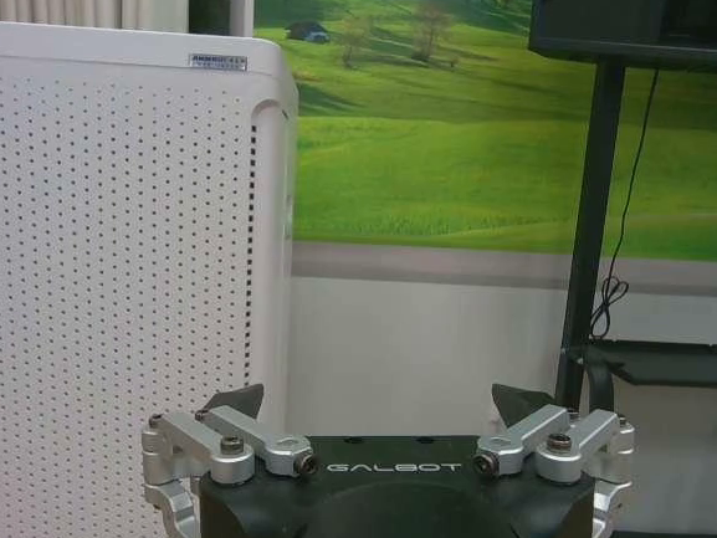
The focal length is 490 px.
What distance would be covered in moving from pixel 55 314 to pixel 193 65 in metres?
0.36

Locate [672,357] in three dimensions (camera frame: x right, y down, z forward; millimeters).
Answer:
(670, 188, 1037)

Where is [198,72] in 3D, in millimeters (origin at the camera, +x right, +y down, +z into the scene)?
(-194, -238, 595)

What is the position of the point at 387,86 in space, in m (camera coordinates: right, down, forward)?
(0.064, -0.409, 1.106)

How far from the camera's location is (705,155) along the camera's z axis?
3.716 ft

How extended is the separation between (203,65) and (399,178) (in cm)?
61.0

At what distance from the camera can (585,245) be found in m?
1.02

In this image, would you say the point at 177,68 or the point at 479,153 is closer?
the point at 177,68

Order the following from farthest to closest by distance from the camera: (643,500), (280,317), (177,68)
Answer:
1. (643,500)
2. (280,317)
3. (177,68)

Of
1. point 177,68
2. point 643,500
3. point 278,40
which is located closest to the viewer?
point 177,68

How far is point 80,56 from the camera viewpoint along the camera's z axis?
0.59 metres

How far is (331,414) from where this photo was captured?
1.21 m

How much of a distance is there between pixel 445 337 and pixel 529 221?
33.7 cm

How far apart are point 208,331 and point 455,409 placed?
0.77 m

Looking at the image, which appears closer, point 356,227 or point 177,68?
point 177,68

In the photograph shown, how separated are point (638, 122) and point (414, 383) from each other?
0.80 meters

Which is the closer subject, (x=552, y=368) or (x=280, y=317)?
(x=280, y=317)

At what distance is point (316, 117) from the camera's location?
111.3cm

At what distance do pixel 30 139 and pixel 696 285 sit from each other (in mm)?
1360

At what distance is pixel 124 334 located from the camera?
2.081 ft

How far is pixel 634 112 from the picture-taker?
3.667 feet

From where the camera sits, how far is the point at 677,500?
124.9 cm

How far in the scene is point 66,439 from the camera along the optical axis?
0.65 meters
